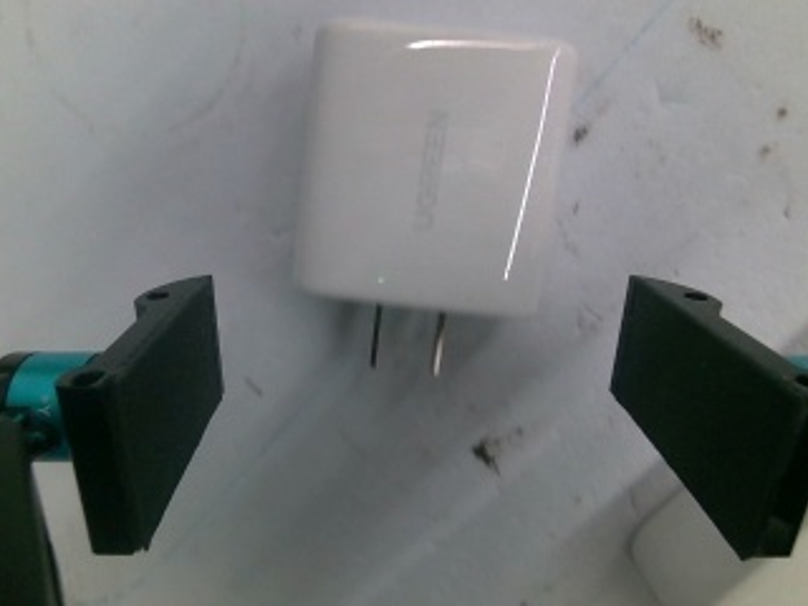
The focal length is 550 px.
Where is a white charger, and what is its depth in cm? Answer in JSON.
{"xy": [440, 104], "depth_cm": 9.3}
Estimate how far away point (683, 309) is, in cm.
8.5
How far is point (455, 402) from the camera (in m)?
0.13
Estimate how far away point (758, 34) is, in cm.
11.3
